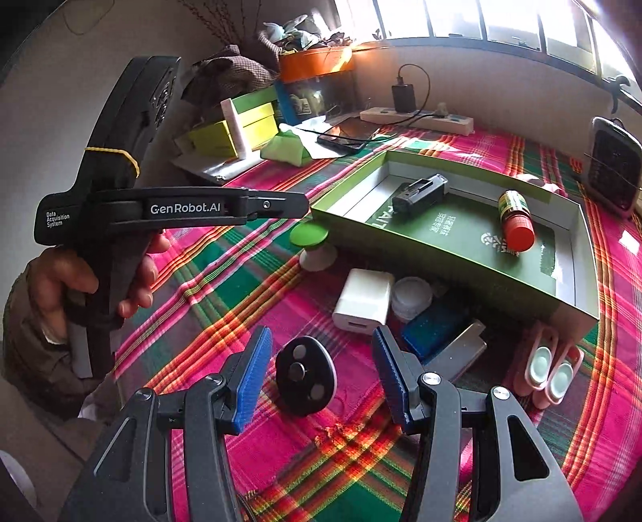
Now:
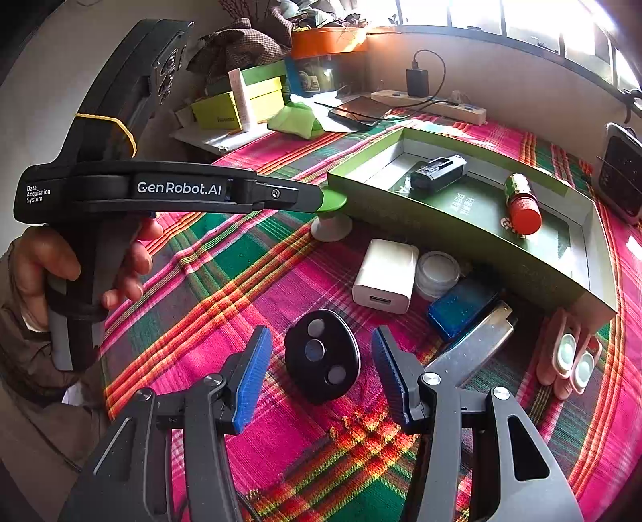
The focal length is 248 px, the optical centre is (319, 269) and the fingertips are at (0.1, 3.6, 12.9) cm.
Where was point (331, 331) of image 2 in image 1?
[312, 355]
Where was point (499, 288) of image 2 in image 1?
[475, 306]
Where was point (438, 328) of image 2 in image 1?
[411, 348]
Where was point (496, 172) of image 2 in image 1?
[479, 186]
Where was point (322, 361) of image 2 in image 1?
[303, 381]
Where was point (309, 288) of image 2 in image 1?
[297, 316]
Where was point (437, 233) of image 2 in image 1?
[413, 258]
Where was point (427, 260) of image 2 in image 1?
[400, 286]
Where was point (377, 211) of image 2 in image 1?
[357, 240]
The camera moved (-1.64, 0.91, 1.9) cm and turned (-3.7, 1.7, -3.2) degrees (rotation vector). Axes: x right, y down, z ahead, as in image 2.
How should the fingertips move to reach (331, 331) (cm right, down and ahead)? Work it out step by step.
Match in image 1: (312, 355)
Lens distortion: small
Corrected for the turn = (312, 355) rotated by (3.7, -1.7, 3.2) degrees = (301, 337)
Disparity in x = 301 − 331 = -30 px
Pixels from centre = 301 − 319 = -18 px
Depth = (focal length × move right − pixels from centre × move ahead) ÷ disparity = (248 × (-1.64) − (-18) × 1.9) ÷ (-30) = (-406.72 − (-34.2)) ÷ (-30) = -372.52 ÷ (-30) = 12.4 cm
Right of the camera = (x − centre x) × depth ÷ focal length = (331 − 319) × 12.4 ÷ 248 = 0.6 cm
Down from the camera = (y − centre y) × depth ÷ focal length = (331 − 269) × 12.4 ÷ 248 = 3.1 cm
Offset = (right, down, depth) − fingertips = (0.6, 3.1, 12.4) − (0.1, 3.6, 12.9) = (0.5, -0.5, -0.5) cm
Would closing now pinch that exact spot? yes
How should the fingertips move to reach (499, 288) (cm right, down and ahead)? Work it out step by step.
Match in image 1: (475, 306)
Lens distortion: too large to triangulate
Depth ≈ 12.2 cm
Right of the camera ≈ 11.1 cm
Down from the camera ≈ 1.2 cm
Offset = (right, down, depth) − fingertips = (11.1, 1.2, 12.2) − (0.1, 3.6, 12.9) = (11.0, -2.4, -0.7) cm
Would closing now pinch that exact spot? no
